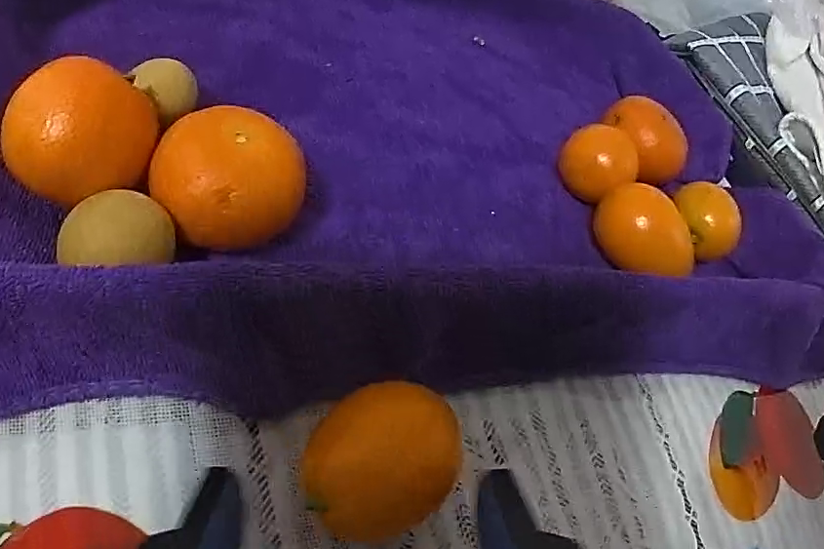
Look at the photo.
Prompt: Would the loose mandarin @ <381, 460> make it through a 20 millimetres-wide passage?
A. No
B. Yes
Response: A

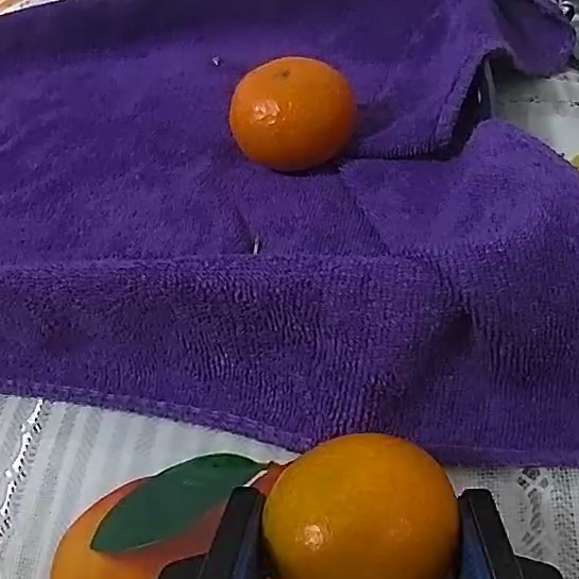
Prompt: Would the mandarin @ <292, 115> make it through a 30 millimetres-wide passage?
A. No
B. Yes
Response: A

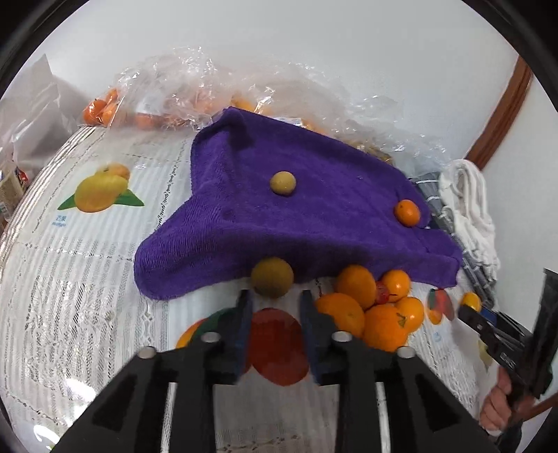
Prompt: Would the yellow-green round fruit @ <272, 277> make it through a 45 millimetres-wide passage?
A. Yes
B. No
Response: A

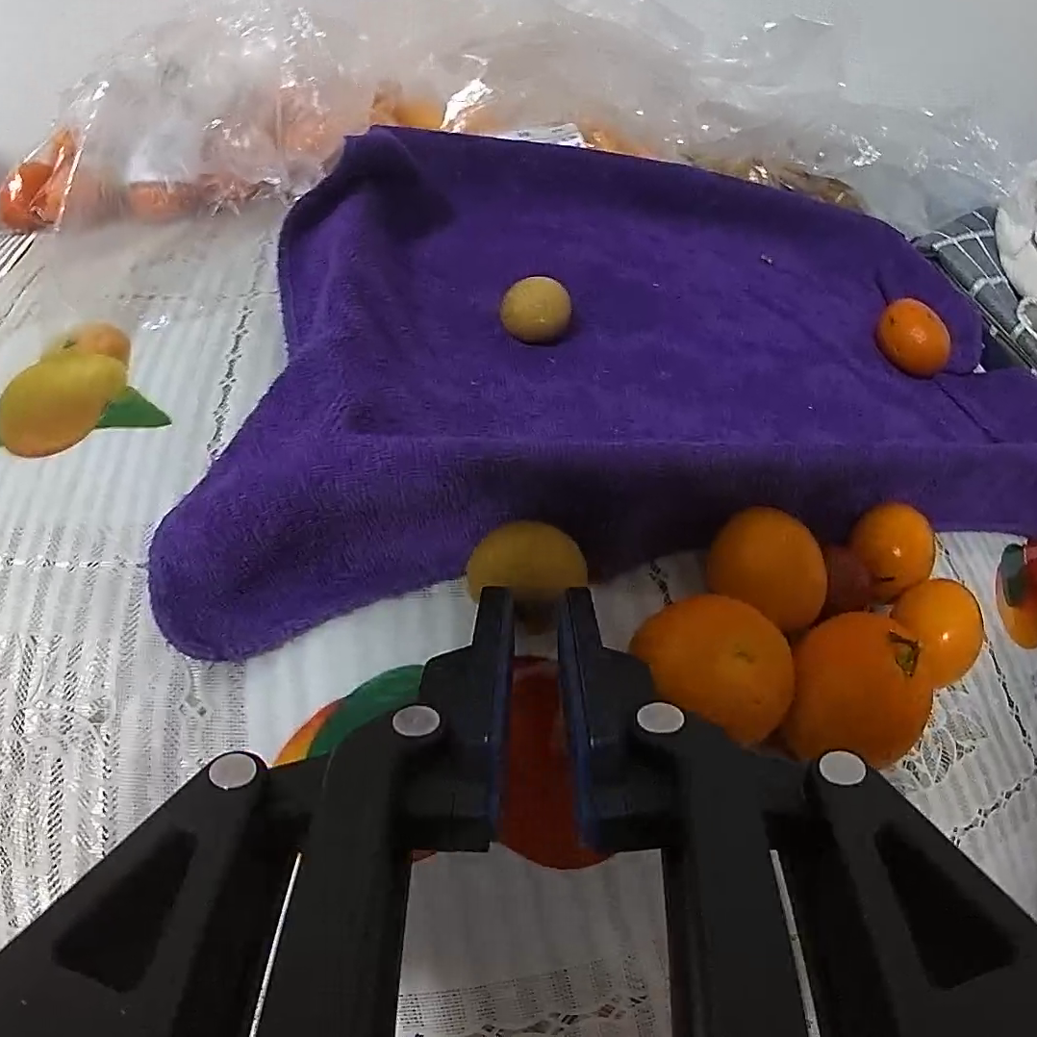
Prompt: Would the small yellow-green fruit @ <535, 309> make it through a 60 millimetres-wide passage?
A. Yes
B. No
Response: A

